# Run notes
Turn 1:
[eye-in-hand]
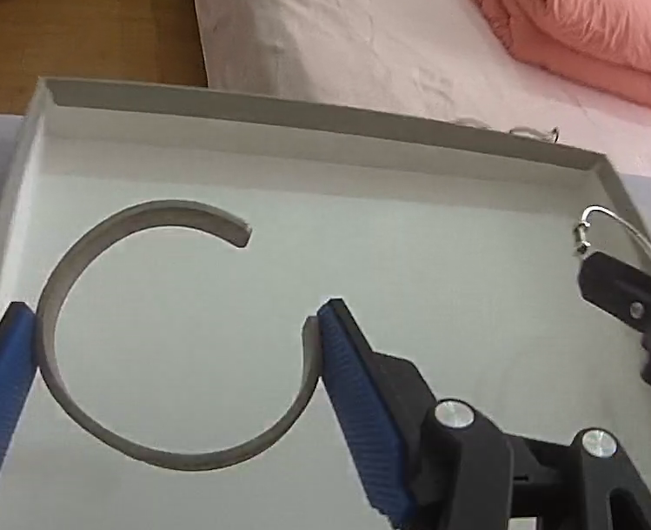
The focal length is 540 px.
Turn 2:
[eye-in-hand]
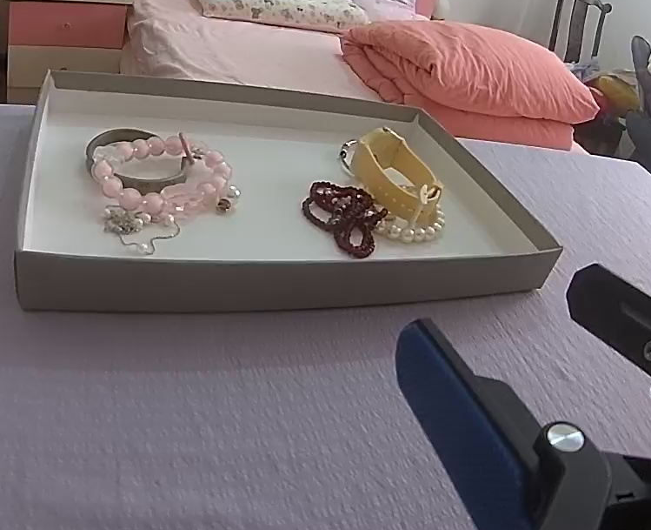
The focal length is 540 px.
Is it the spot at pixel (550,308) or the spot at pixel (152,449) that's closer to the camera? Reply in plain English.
Comparing the spot at pixel (550,308) and the spot at pixel (152,449), the smaller distance from the camera belongs to the spot at pixel (152,449).
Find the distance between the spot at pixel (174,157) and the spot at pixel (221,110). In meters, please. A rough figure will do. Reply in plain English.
The estimated distance from the spot at pixel (221,110) to the spot at pixel (174,157) is 0.09 meters.
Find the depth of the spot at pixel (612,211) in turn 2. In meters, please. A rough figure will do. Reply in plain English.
Looking through the camera, the spot at pixel (612,211) in turn 2 is about 0.53 meters away.
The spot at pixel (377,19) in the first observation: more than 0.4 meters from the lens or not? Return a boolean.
True
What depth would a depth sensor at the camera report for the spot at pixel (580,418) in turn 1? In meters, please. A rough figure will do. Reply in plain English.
Looking through the camera, the spot at pixel (580,418) in turn 1 is about 0.23 meters away.
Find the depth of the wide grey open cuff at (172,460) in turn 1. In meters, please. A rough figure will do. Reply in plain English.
The wide grey open cuff at (172,460) in turn 1 sits 0.11 meters from the camera.
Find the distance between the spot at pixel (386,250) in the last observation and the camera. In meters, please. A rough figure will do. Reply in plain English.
The camera is separated from the spot at pixel (386,250) in the last observation by 0.34 meters.
